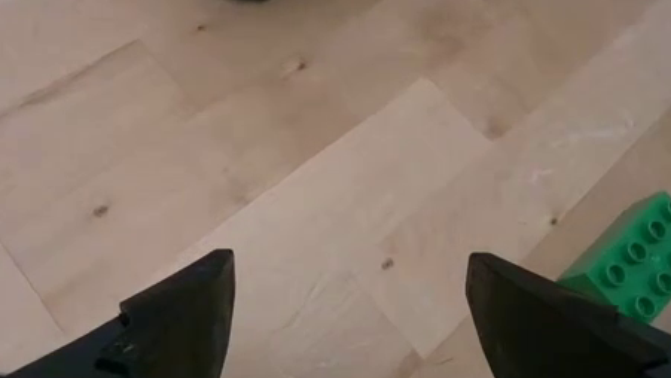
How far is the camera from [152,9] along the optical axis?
230mm

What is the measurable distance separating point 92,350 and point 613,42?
1.037 ft

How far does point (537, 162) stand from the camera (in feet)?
0.803

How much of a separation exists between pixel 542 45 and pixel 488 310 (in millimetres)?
223

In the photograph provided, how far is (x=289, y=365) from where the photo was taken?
0.184 meters

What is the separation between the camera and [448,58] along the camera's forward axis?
0.258m

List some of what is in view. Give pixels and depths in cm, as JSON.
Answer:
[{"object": "green block", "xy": [644, 255], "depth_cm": 21.2}]

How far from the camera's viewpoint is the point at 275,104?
22.5cm

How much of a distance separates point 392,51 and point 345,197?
0.283ft

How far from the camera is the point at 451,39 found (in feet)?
0.863

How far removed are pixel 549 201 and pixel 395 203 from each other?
0.256ft

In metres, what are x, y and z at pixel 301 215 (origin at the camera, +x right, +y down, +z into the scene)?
(-0.015, 0.011, 0.208)

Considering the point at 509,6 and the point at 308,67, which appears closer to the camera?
the point at 308,67

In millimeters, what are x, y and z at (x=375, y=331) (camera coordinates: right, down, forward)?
(16, 58, 196)

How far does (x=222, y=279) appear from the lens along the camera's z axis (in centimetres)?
9.4

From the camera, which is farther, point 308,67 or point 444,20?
point 444,20

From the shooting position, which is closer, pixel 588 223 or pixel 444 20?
pixel 588 223

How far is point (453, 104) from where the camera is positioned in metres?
0.247
